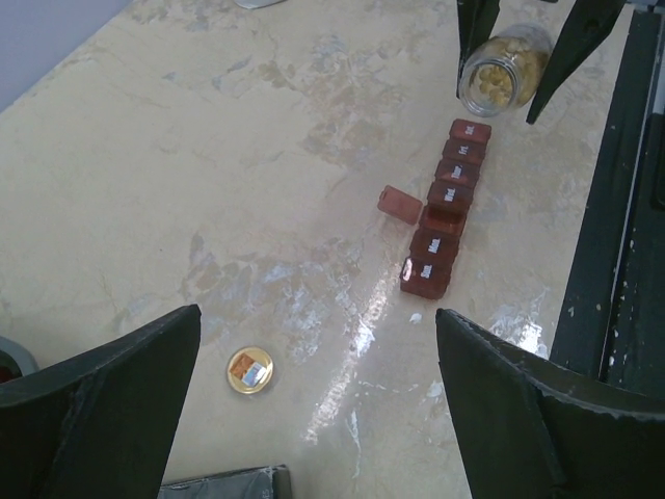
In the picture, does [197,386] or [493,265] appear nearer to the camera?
[197,386]

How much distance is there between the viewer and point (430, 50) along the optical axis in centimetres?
51.5

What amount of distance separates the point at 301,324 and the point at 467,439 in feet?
0.807

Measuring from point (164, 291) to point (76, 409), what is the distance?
0.321 m

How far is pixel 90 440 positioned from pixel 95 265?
1.216ft

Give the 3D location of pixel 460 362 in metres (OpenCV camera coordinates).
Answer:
(0.036, 0.032, 0.120)

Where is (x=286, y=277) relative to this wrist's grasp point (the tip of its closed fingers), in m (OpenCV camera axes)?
(-0.040, -0.002, 0.225)

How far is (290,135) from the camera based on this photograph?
0.461m

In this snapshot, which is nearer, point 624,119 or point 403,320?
point 403,320

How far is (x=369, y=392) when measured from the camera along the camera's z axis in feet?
1.041

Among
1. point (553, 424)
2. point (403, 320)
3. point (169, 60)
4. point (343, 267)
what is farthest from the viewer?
point (169, 60)

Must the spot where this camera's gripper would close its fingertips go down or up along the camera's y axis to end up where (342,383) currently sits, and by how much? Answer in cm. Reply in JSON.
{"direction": "down", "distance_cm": 7.9}

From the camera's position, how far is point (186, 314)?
13.4cm

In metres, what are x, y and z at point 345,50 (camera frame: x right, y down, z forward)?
(0.008, -0.266, 0.529)

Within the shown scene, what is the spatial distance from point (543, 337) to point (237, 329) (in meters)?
0.256

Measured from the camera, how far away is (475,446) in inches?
4.22

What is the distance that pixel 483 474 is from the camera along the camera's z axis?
0.333 feet

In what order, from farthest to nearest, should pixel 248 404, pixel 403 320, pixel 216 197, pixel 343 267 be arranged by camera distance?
pixel 216 197 > pixel 343 267 > pixel 403 320 > pixel 248 404

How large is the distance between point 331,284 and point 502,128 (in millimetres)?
258

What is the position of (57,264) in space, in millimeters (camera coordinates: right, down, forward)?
(-283, 12, 402)

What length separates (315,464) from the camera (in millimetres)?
296

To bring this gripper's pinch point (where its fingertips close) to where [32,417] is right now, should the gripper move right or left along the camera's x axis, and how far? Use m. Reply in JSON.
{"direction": "left", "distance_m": 0.042}

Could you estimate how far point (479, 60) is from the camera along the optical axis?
0.265 meters

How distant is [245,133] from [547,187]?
0.330 metres

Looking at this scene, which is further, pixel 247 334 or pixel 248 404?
pixel 247 334

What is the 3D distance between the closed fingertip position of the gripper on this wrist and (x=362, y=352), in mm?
196

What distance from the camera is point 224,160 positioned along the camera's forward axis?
451 millimetres
